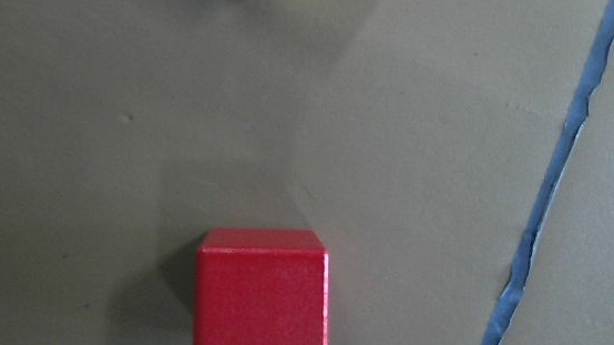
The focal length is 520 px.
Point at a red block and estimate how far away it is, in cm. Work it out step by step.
Location: (263, 277)
Endpoints: (197, 298), (327, 300)
Apparent size = √((327 − 197)² + (300 − 298)²) = 130 px
True size ≈ 4.6 cm
Distance = focal length × true size / apparent size = 520 × 4.6 / 130 = 18.4 cm
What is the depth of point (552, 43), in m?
0.242
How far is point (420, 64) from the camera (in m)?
0.240
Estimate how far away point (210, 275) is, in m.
0.181
